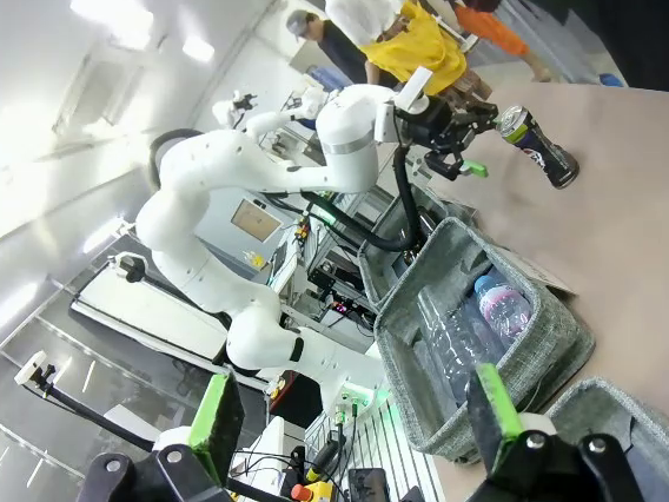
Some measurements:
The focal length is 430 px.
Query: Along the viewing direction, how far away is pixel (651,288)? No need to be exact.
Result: ~355 mm.
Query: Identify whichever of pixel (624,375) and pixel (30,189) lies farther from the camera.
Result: Pixel (30,189).
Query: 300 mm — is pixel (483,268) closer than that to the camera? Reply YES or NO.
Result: NO.
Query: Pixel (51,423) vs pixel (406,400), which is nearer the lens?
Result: Pixel (406,400).
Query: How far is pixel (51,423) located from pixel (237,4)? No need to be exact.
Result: ~4344 mm.
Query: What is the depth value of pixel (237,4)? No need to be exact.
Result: ~4083 mm.
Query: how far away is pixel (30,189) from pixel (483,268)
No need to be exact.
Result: ~2805 mm.
